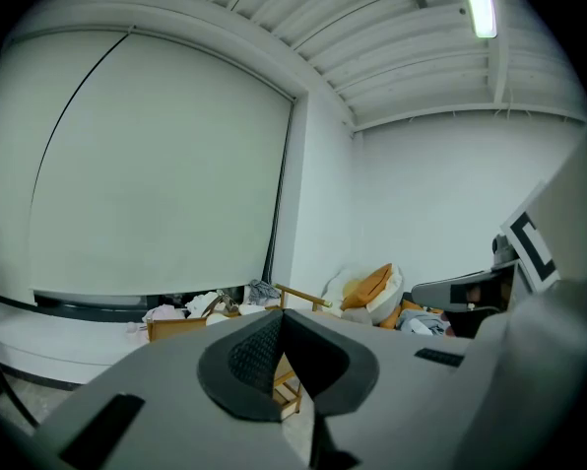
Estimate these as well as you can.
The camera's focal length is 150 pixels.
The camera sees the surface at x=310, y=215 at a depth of 1.25 m.
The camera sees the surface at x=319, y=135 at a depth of 1.32 m.
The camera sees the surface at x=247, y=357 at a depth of 0.06 m.
